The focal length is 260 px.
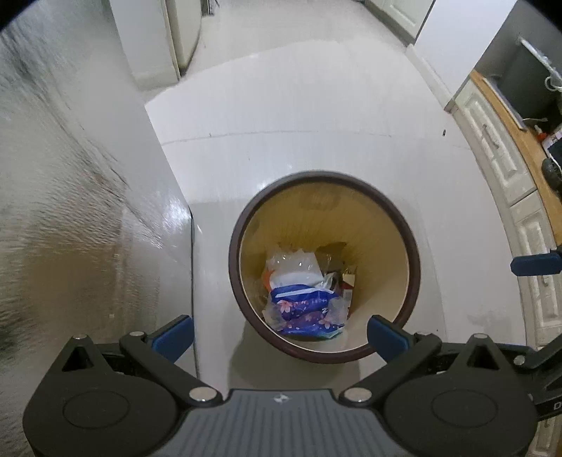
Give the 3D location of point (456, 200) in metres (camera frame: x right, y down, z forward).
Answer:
(0.551, -0.174, 0.674)

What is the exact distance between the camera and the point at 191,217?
572mm

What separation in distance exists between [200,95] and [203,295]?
625 millimetres

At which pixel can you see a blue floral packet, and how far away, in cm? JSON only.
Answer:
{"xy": [302, 309], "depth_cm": 40.1}

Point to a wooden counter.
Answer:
(523, 147)

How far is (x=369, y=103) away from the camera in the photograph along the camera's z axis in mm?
755

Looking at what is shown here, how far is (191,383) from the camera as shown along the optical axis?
0.215 ft

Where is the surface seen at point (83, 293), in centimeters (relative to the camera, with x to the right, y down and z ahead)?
(-12.7, 2.3, 13.3)

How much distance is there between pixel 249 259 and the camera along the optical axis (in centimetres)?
36.8

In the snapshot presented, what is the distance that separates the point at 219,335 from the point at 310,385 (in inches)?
8.48

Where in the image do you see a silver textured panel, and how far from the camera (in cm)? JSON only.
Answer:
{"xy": [70, 210], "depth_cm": 12.2}

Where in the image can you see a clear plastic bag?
(294, 264)

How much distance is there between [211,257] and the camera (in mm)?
556

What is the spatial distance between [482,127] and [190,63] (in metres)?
1.12

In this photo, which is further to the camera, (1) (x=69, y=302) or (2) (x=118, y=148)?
(2) (x=118, y=148)

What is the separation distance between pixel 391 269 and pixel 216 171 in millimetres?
473

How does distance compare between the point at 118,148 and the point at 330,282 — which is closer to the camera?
the point at 118,148

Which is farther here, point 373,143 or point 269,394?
point 373,143

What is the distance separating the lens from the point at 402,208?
0.64 metres

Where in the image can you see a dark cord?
[193, 281]

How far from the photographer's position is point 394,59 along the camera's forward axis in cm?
89.9

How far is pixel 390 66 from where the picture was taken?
34.15 inches
